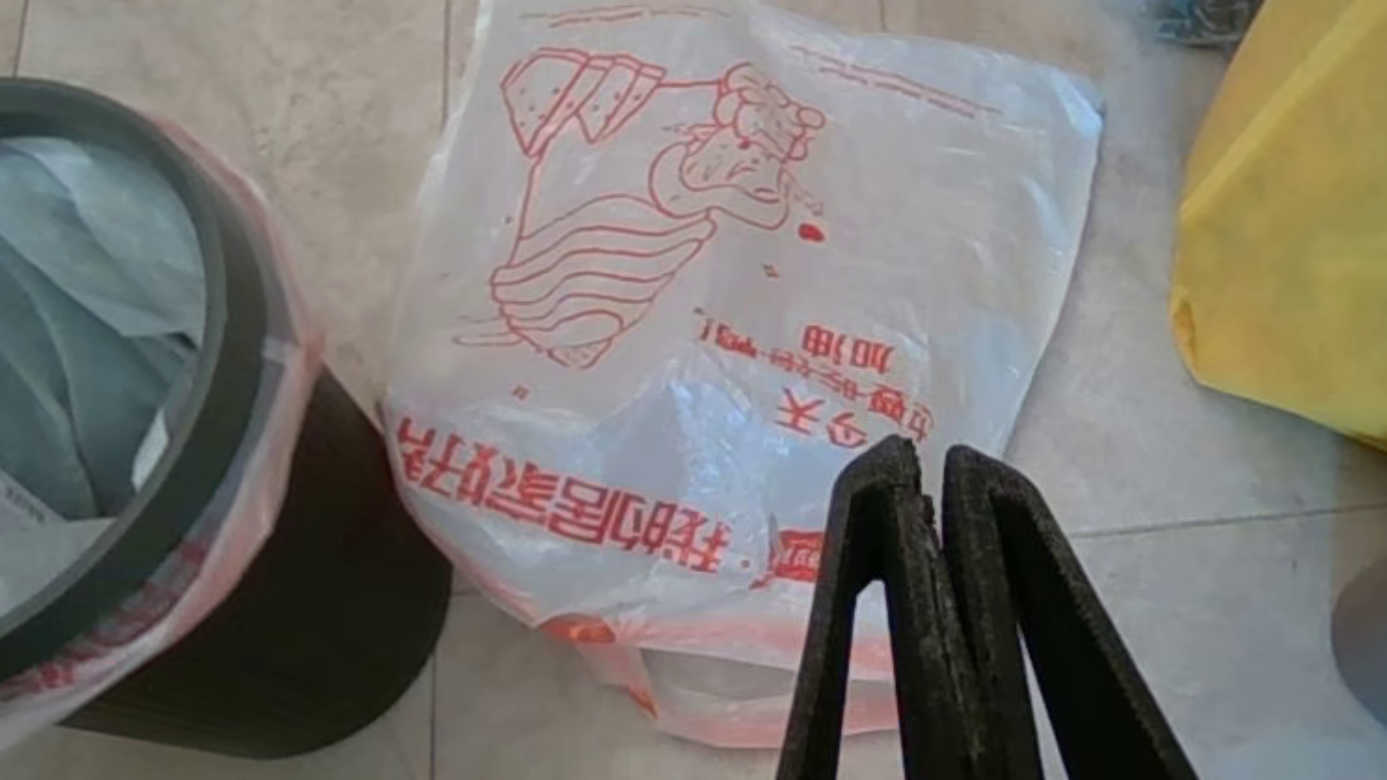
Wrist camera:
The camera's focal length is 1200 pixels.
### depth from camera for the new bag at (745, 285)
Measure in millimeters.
I'd estimate 600 mm.

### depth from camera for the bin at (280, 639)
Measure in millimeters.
I'd estimate 543 mm.

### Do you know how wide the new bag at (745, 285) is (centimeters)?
35.3 cm

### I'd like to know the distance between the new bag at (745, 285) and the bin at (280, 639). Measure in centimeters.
About 27.6 cm apart.

